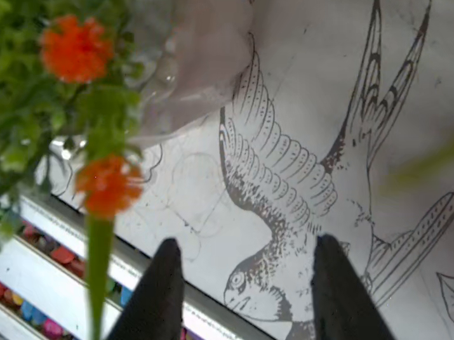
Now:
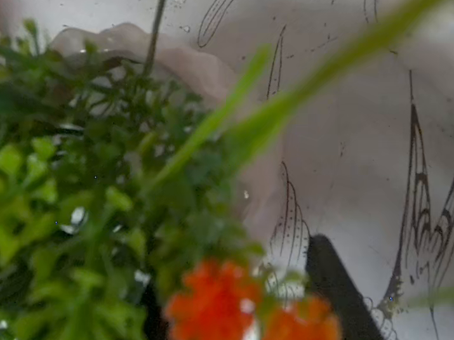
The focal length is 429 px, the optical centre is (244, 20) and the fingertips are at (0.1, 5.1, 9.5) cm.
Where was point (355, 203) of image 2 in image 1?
[312, 73]
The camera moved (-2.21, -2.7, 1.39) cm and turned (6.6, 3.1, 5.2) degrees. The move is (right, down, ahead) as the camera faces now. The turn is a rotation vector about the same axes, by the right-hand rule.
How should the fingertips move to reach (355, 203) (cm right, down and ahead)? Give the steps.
Match in image 1: (312, 73)
Lens distortion: small, but non-square pixels can throw off triangulation
Depth ≈ 17.2 cm
Right of the camera ≈ 4.5 cm
Down from the camera ≈ 6.9 cm
Offset = (right, down, depth) − fingertips = (4.5, 6.9, 17.2) − (0.1, 5.1, 9.5) = (4.4, 1.8, 7.7) cm
Is that point where the fingertips would close? no
